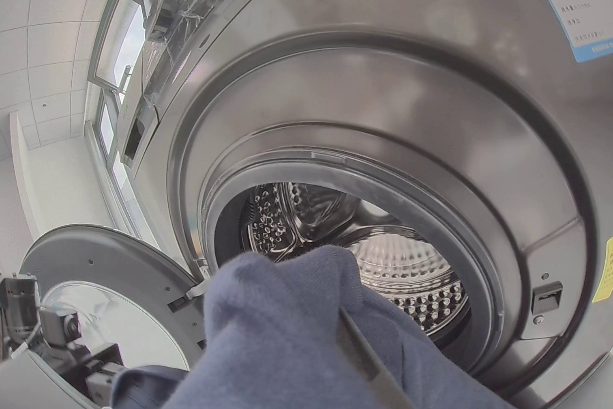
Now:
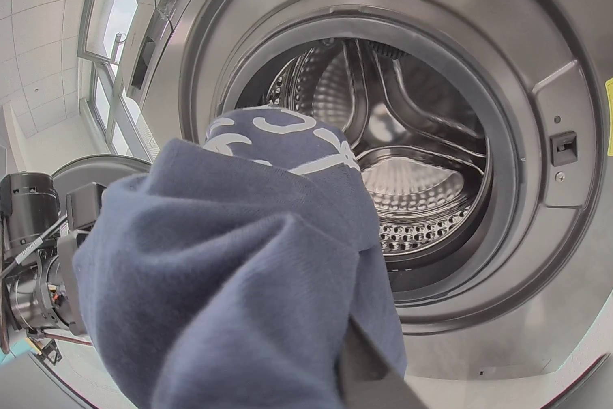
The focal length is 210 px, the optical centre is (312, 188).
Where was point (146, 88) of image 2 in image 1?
[137, 166]
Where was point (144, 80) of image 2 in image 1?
[135, 157]
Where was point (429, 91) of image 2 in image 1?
hidden
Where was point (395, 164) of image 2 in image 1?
[387, 239]
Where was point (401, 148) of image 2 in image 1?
[393, 227]
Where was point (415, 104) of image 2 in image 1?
hidden
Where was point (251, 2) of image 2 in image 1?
[232, 118]
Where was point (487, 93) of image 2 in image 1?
[472, 260]
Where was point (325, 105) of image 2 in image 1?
hidden
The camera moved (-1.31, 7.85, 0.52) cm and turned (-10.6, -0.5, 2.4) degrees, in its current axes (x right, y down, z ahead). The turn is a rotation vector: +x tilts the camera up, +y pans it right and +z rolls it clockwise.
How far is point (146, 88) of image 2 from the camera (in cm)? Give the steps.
Same point in image 1: (137, 166)
Lens distortion: too large to triangulate
Depth ≈ 25.7 cm
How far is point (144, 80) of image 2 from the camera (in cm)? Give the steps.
Same point in image 1: (135, 157)
Lens distortion: too large to triangulate
Depth ≈ 25.2 cm
